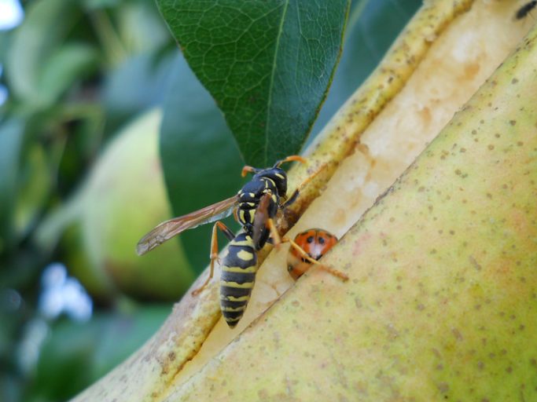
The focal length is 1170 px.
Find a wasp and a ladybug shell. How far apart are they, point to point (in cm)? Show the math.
Wasp: at (243, 243), depth ~ 12.2 cm
Ladybug shell: at (310, 247), depth ~ 11.6 cm
Gap across the image ~ 0.7 cm
Depth gap = 12.2 - 11.6 = 0.6 cm
Distance = sqrt(gap across the image**2 + depth gap**2) = sqrt(0.7**2 + 0.6**2) = 0.9 cm
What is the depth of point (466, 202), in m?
0.109
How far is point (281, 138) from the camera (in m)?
0.127
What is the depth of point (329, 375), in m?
0.105
